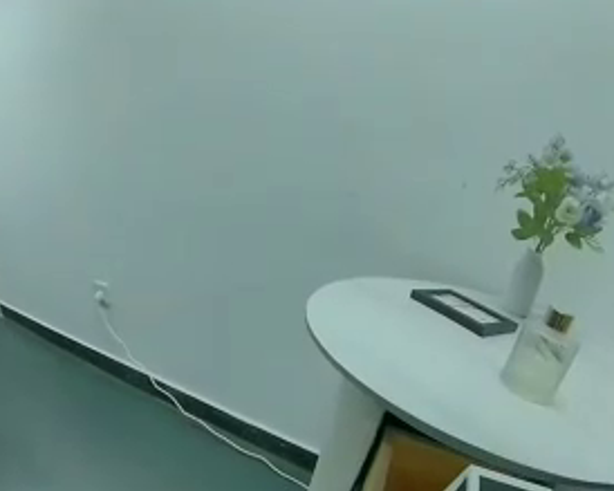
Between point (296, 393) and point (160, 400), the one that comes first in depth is point (296, 393).
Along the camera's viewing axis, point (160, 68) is 99 cm out.
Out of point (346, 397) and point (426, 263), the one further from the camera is point (426, 263).
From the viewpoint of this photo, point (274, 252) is 94 cm away.
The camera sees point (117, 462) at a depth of 81 cm.
